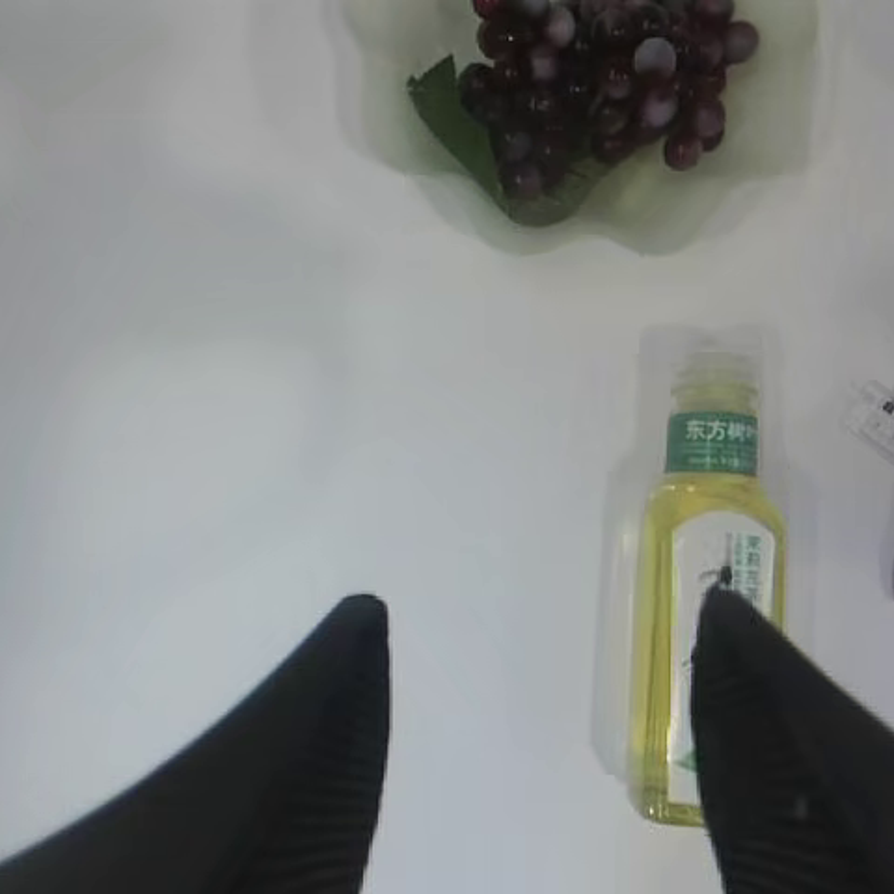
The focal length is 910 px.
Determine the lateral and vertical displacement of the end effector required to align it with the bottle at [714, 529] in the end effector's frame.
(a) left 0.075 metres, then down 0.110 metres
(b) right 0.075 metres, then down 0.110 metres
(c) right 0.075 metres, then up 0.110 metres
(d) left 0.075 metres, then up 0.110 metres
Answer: (b) right 0.075 metres, then down 0.110 metres
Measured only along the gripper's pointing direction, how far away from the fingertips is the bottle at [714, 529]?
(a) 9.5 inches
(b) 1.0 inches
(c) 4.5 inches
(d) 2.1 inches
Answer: (a) 9.5 inches
